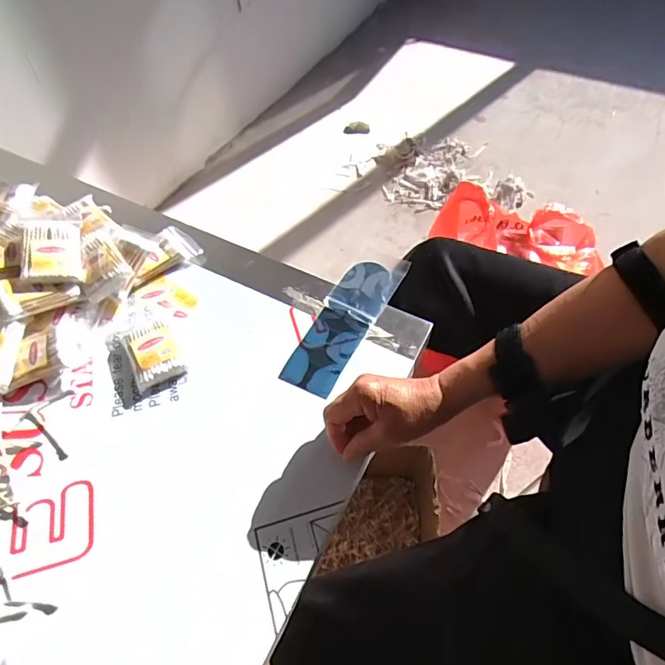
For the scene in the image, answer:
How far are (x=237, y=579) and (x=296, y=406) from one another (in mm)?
166

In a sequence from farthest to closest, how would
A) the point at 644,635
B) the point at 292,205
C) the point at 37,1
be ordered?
the point at 292,205 → the point at 37,1 → the point at 644,635

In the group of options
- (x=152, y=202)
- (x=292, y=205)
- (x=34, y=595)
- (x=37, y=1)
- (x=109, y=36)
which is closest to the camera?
(x=34, y=595)

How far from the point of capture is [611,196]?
1.309 metres

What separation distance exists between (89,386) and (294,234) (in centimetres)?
89.8

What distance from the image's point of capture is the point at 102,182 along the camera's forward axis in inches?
46.22

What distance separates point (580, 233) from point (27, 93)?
3.784ft

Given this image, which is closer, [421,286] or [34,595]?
[34,595]

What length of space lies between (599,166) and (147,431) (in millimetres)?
1418

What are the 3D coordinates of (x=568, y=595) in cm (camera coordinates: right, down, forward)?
(16.1, 17.9, 31.8)

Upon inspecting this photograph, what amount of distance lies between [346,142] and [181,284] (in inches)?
43.90

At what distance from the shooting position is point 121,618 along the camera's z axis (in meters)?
0.371

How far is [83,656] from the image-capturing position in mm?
357

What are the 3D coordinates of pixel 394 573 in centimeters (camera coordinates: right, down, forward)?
(5.8, 22.3, 43.4)

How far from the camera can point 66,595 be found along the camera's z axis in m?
0.388

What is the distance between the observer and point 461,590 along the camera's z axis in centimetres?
37.9

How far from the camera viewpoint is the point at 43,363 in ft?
1.588

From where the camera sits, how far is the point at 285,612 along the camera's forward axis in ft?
1.260

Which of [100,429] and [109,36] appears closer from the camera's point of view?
[100,429]

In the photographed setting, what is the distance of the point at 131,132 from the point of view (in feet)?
3.588

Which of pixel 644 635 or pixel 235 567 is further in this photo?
pixel 235 567

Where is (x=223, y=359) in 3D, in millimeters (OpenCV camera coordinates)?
(-121, 30, 520)

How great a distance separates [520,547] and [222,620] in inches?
9.57
